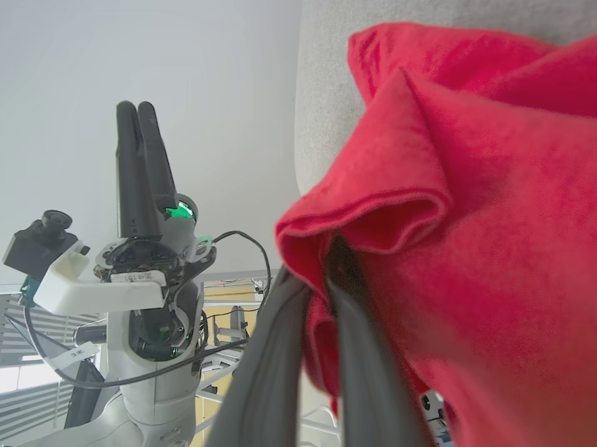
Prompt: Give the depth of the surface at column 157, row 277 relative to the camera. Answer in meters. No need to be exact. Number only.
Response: 0.20

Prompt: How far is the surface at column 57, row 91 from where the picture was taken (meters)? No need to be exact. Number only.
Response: 0.50

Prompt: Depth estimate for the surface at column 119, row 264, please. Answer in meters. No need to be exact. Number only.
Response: 0.20

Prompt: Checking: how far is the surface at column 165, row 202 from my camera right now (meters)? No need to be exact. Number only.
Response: 0.21

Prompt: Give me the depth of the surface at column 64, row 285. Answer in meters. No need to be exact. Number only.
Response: 0.19

